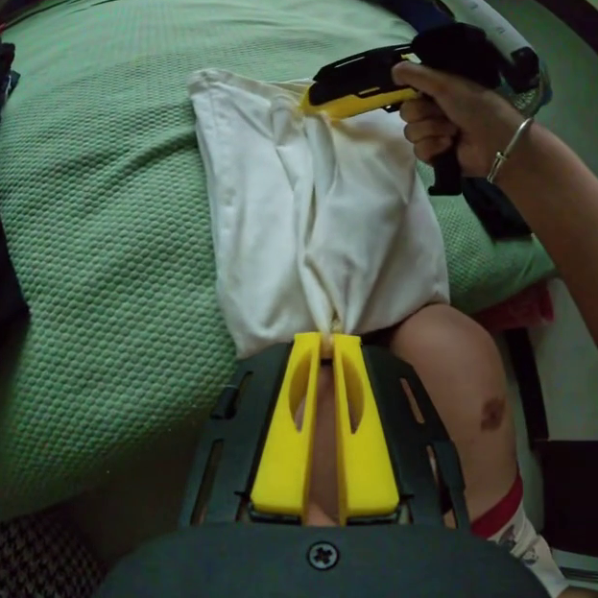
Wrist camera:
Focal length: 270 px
What's the distance to point (x=122, y=185) from the camera position?
Close to 9.4 in.
how far apart point (x=122, y=185) and point (x=155, y=228)
About 2.8 in, straight-line.
From the camera, how far is point (x=556, y=325)?
Approximately 40.8 in.
depth from camera for point (x=141, y=264)
8.9 in from the camera.
